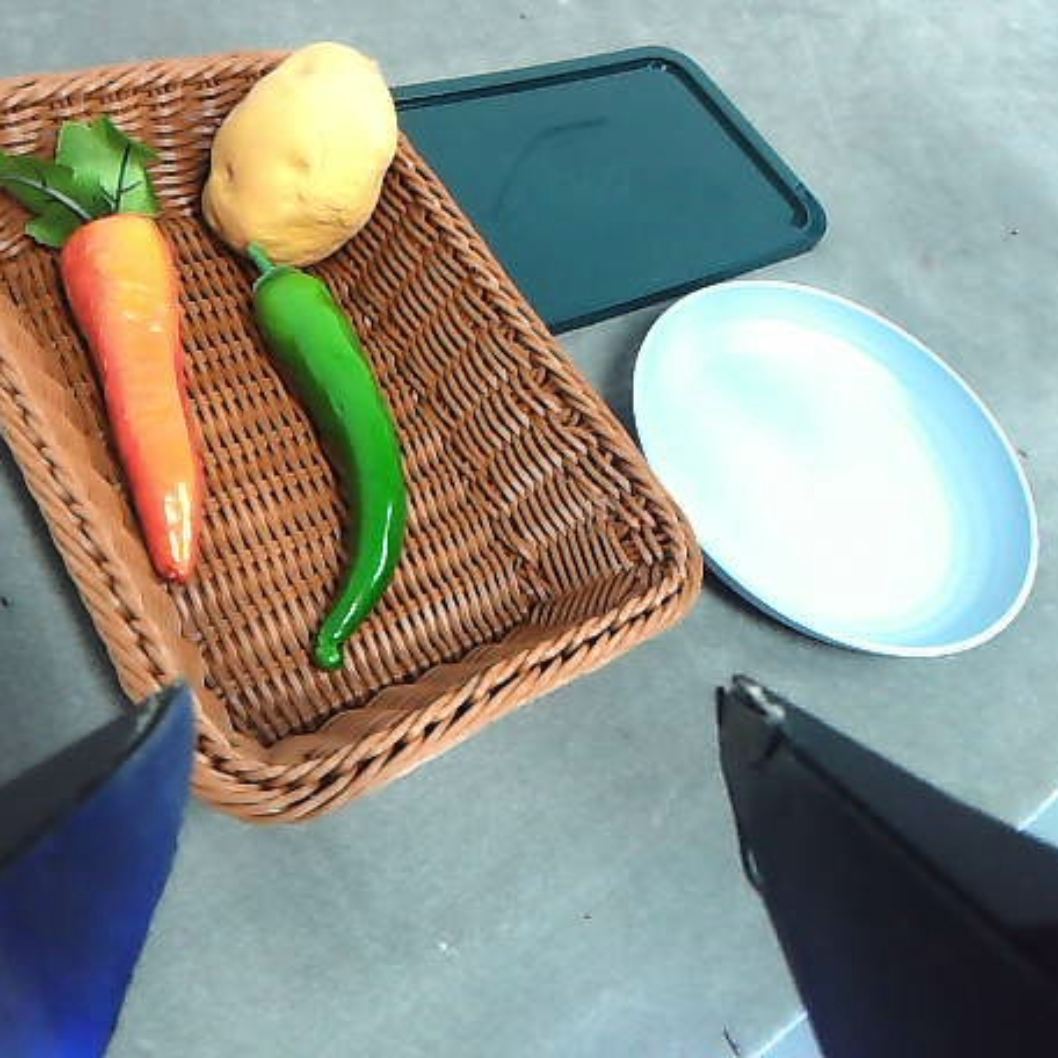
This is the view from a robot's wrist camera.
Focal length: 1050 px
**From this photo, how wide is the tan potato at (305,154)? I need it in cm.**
6.4 cm

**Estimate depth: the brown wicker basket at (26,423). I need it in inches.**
12.7 in

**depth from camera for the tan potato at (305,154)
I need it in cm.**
39.9 cm

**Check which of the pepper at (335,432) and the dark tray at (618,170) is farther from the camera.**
The dark tray

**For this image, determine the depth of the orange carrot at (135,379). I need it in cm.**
36.5 cm

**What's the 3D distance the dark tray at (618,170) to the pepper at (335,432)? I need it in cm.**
27.2 cm

